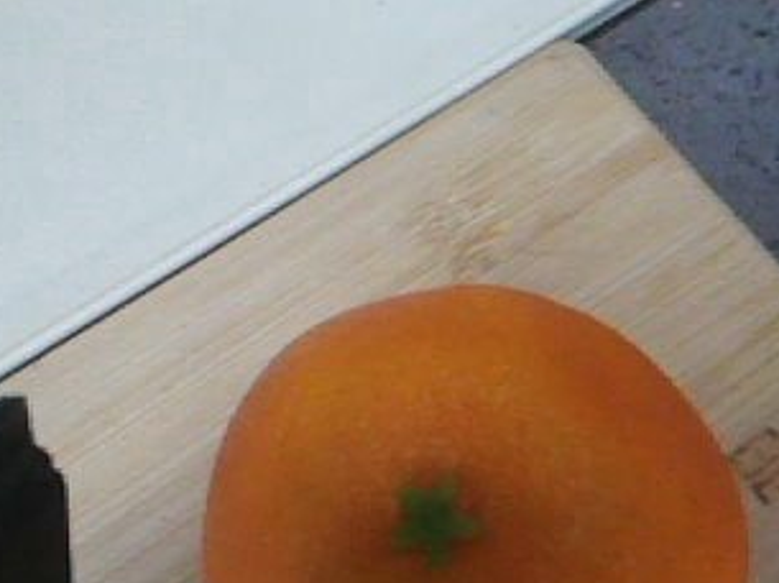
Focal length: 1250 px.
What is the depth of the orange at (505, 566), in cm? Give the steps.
True size: about 7.0 cm
Endpoints: (205, 566), (744, 566)
Size in the image = 744 - 205 = 539 px
Depth = focal length * true size / size in the image = 1250 * 7.0 / 539 = 16.2 cm
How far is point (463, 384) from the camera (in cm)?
16.1
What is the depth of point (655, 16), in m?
0.262
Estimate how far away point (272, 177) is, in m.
0.247
